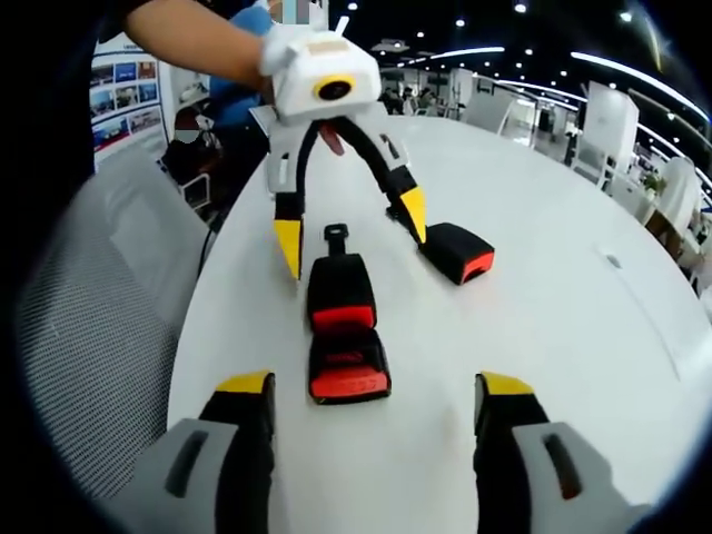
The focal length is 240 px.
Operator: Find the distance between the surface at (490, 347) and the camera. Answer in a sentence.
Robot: The range from the camera to the surface at (490, 347) is 16.2 centimeters.
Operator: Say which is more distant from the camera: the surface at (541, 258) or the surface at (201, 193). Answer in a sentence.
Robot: Between the surface at (541, 258) and the surface at (201, 193), the more distant from the lens is the surface at (201, 193).
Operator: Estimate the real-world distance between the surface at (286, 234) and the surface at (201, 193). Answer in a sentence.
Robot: The surface at (286, 234) and the surface at (201, 193) are 175.6 centimeters apart.
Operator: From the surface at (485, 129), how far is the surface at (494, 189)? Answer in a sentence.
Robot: distance from the surface at (485, 129) to the surface at (494, 189) is roughly 117.9 centimeters
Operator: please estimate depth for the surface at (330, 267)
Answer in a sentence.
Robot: The surface at (330, 267) lies at roughly 19.6 centimeters from the camera.
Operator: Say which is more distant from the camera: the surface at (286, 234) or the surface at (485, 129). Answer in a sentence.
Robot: Between the surface at (286, 234) and the surface at (485, 129), the greater distance from the camera belongs to the surface at (485, 129).
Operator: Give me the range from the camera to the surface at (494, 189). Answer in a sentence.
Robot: The surface at (494, 189) is at a depth of 38.7 centimeters.
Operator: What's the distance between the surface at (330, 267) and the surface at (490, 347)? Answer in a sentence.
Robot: The real-world distance between the surface at (330, 267) and the surface at (490, 347) is approximately 14.7 centimeters.
